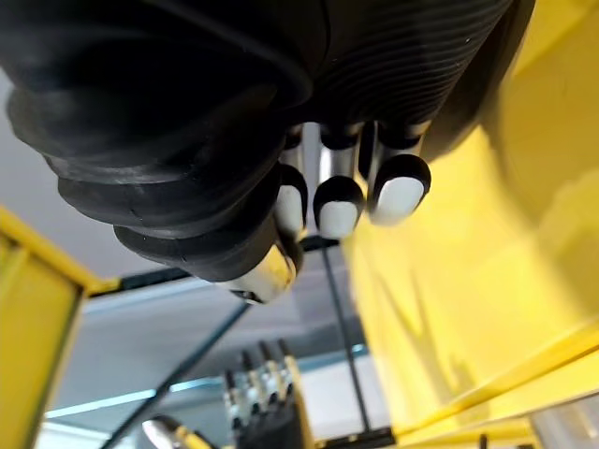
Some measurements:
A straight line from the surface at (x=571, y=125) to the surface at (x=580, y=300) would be 53 millimeters long.
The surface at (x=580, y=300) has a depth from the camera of 86 millimeters.
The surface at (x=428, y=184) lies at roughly 107 millimeters from the camera.
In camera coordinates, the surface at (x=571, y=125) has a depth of 79 millimeters.
